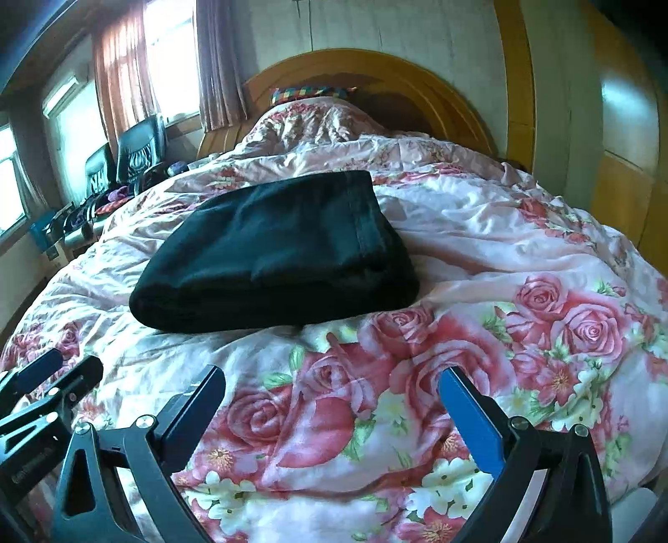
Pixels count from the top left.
| less depth (the point at (444, 129) vs the point at (161, 318)) | the point at (161, 318) |
| the point at (207, 100) camera distance | 1.27 m |
| depth of the point at (240, 101) | 1.32 m |
